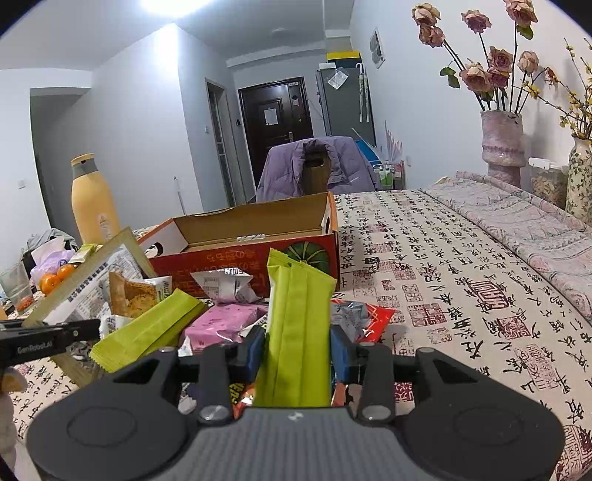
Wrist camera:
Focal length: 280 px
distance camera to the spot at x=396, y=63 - 5 ft.
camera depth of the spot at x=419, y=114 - 5 ft.
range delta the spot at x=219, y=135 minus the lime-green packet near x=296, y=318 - 11 ft.
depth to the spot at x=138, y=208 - 9 ft.
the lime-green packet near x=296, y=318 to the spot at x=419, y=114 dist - 6 ft.
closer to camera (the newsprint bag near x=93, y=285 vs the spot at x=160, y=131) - The newsprint bag near x=93, y=285.
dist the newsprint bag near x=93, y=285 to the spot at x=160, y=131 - 10 ft.
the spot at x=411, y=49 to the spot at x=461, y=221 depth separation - 2 ft.
